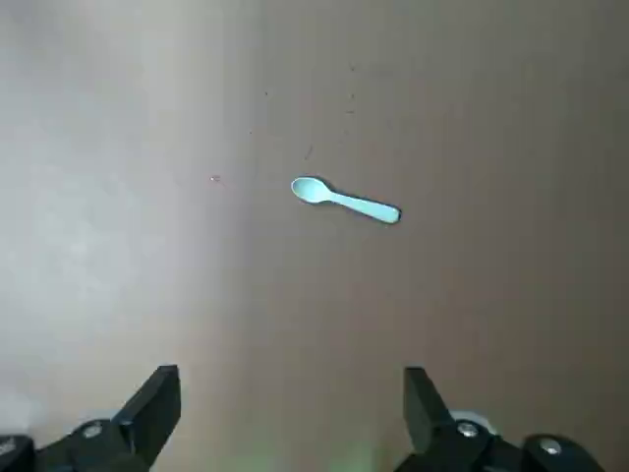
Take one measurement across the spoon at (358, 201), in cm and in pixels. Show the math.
True span ~ 16.0 cm
Edge pixels: (291, 185), (399, 212)
Span in the image = sqrt((399 - 291)**2 + (212 - 185)**2) = 111 px
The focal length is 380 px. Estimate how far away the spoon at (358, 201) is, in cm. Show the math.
Distance = focal length * true span / span in the image = 380 * 16.0 / 111 = 54.8 cm
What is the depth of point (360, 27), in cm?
50.0
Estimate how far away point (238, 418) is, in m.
0.612
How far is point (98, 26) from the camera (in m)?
0.503
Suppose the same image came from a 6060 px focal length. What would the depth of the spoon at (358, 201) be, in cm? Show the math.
Distance = focal length * true span / span in the image = 6060 * 16.0 / 111 = 873.5 cm
